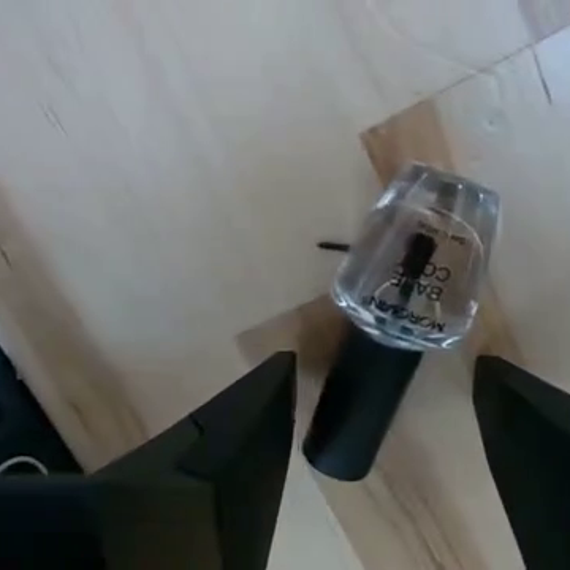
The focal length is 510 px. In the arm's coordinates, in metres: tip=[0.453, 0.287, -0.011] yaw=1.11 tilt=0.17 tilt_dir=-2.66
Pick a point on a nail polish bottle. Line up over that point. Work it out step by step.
Nail polish bottle: at (404, 301)
Spot straight below the gripper: (388, 374)
Error right in the picture ≈ 0.003 m
Error up in the picture ≈ 0.021 m
Picture right, in the arm's axes = (cos(yaw), sin(yaw)) = (cos(1.11), sin(1.11)) = (0.445, 0.896)
Picture up, in the arm's axes = (-sin(yaw), cos(yaw)) = (-0.896, 0.445)
Move = error right × picture right + error up × picture up = 0.003 × (0.445, 0.896) + 0.021 × (-0.896, 0.445) = (-0.017, 0.012) m
Goal = tip + move = (0.453, 0.287) + (-0.017, 0.012) = (0.436, 0.299) m
Length of the move = √((-0.017)² + 0.012²) = 0.021 m
Lined up before moving (within 0.02 m)? 0.021 ≥ 0.02, so no
